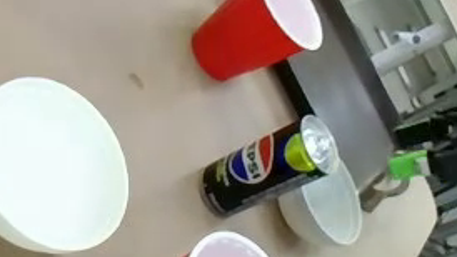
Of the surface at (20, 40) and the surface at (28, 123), the surface at (20, 40) is lower.
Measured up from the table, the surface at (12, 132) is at 5 centimeters.
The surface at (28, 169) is 5 centimeters above the table.
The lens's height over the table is 33 centimeters.
